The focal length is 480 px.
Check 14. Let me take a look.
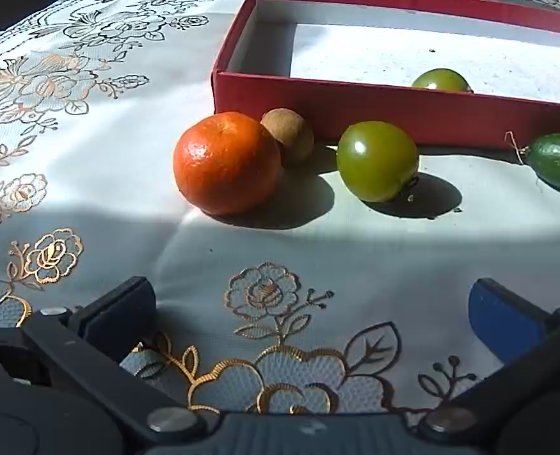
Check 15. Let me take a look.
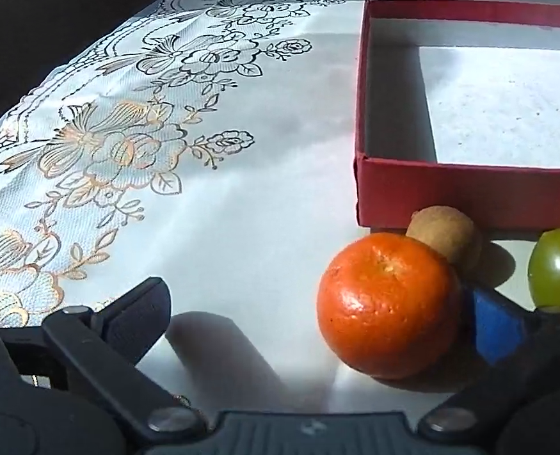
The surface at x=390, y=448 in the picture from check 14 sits 2.3in from the camera.
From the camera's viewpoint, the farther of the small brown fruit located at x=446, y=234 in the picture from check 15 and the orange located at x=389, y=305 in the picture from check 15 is the small brown fruit.
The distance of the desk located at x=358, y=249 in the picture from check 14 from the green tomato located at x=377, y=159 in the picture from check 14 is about 1.5in.
